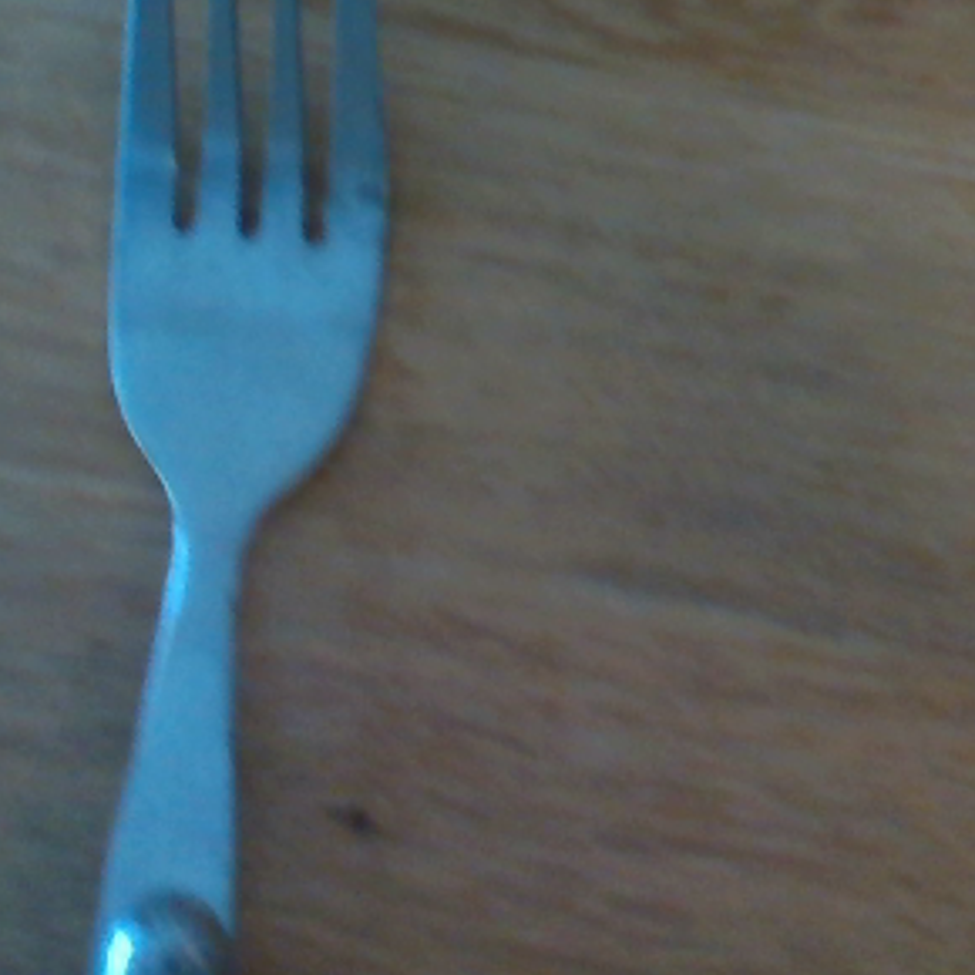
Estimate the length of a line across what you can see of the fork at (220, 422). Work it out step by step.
Physical span ≈ 2.2 cm
Edges: (124, 417), (342, 429)
Span in pixels = √((342 − 124)² + (429 − 417)²) = 218 px
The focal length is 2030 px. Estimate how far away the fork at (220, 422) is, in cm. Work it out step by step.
Distance from the camera = focal length × physical span / span in pixels = 2030 × 2.2 / 218 = 20.5 cm
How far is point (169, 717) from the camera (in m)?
0.194
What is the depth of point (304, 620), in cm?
20.0
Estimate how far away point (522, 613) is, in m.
0.200
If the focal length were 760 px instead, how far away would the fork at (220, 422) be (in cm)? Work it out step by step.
Distance from the camera = focal length × physical span / span in pixels = 760 × 2.2 / 218 = 7.7 cm
